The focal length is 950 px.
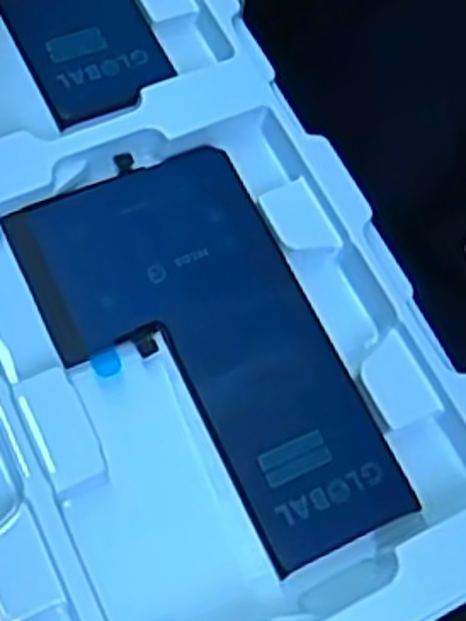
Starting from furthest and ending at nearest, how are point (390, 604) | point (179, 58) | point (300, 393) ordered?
point (179, 58), point (300, 393), point (390, 604)

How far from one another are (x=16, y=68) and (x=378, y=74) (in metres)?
0.104

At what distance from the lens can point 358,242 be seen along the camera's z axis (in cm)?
25.8

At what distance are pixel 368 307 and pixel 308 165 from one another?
0.139 ft

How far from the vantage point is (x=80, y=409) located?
0.233m

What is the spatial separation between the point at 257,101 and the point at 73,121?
52mm

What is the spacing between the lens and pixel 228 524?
236 mm

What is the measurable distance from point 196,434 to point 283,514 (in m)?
0.028

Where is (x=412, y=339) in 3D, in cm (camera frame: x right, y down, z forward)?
(4.6, 0.7, 25.1)

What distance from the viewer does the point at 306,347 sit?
25.2cm

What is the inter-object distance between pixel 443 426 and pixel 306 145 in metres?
0.083

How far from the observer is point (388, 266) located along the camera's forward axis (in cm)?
25.8

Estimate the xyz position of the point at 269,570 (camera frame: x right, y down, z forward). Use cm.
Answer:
(0.8, 6.0, 23.2)

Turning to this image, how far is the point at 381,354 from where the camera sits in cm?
25.1

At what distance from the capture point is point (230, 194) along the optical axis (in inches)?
10.26

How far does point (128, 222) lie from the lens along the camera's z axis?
25.2 centimetres

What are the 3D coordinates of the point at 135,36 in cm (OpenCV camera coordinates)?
(-2.9, -8.1, 27.5)

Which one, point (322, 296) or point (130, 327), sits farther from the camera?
point (322, 296)

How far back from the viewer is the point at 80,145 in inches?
9.89

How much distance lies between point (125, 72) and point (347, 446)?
12.1cm

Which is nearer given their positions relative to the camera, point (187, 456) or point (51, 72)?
point (187, 456)

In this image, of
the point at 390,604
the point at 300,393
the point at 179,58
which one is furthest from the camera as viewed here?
the point at 179,58
